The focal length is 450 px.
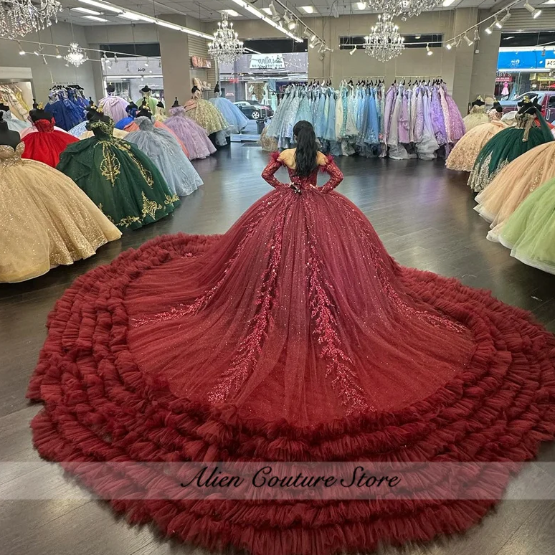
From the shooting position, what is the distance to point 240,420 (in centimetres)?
182

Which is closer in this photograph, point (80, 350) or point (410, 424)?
point (410, 424)

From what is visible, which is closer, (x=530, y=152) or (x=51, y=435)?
(x=51, y=435)

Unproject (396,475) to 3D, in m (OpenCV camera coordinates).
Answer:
(0.44, 0.73, 1.63)

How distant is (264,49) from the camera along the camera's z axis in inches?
496

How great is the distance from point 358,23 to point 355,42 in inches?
17.7

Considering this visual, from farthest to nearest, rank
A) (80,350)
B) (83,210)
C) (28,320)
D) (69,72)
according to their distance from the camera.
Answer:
(69,72), (83,210), (28,320), (80,350)

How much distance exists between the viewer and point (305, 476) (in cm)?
163

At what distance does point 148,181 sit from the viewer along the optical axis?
493 centimetres

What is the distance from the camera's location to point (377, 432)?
1.80 m

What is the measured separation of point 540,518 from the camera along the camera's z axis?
1530 mm

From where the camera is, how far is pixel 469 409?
193cm

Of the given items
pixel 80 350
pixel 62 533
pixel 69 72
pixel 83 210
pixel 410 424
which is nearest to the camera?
pixel 62 533

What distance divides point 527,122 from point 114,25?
1123 cm

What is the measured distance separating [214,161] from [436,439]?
26.0ft

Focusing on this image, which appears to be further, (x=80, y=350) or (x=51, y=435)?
(x=80, y=350)

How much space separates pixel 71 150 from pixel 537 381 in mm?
4558

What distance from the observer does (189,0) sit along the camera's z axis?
9.99 metres

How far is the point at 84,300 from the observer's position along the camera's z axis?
2.95 metres

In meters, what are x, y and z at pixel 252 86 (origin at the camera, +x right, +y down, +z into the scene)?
(-0.68, -5.10, 12.08)

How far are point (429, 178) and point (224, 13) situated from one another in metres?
5.29

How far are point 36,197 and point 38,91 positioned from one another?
899cm

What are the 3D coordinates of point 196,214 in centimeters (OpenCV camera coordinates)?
(-95, -74, 528)
